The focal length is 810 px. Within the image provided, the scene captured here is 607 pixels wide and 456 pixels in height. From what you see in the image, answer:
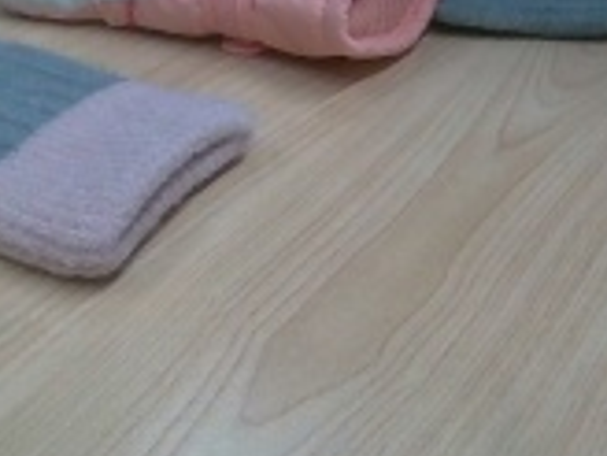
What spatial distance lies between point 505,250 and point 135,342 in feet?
0.317

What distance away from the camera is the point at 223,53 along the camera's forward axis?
0.309 metres

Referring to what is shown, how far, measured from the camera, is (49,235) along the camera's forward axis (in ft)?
0.664

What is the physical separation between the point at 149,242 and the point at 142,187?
0.016 m

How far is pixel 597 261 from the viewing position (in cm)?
21.2

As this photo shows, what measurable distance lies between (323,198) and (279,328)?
0.054 meters

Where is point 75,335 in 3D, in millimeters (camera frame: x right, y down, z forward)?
(-54, 26, 186)

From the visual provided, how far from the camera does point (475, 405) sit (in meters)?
0.174

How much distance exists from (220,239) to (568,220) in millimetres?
92

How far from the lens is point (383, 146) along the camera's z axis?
10.04 inches

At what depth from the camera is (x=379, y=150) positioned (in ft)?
0.833

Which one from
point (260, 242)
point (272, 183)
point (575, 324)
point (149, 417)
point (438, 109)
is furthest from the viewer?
point (438, 109)

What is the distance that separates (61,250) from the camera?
20.1cm

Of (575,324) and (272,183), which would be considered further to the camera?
(272,183)

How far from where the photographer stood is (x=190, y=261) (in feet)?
0.685

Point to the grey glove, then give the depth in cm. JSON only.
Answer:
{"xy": [5, 139], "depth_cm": 23.9}

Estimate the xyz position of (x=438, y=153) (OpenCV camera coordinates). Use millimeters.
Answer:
(40, -23, 251)

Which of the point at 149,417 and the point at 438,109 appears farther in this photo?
the point at 438,109
